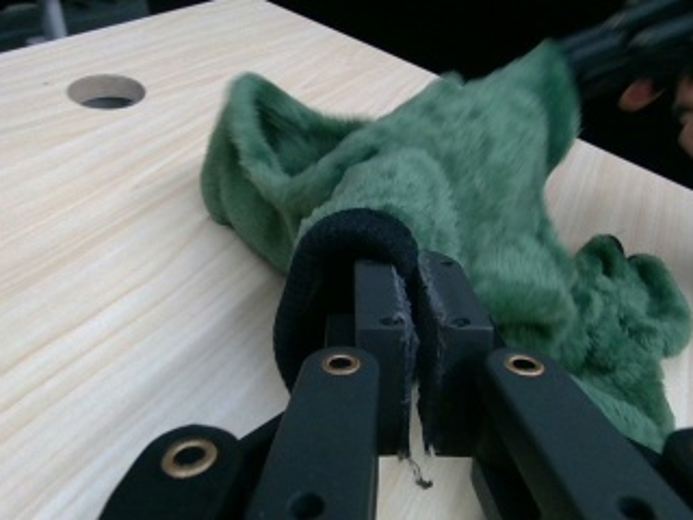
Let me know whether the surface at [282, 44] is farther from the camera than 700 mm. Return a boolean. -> False
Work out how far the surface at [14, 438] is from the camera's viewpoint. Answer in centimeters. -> 17.0 cm.
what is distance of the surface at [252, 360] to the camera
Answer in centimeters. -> 20.9 cm.
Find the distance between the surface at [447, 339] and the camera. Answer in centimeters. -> 7.7 cm.
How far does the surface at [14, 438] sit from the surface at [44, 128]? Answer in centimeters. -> 20.2 cm.
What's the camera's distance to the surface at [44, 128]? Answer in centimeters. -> 29.4 cm.
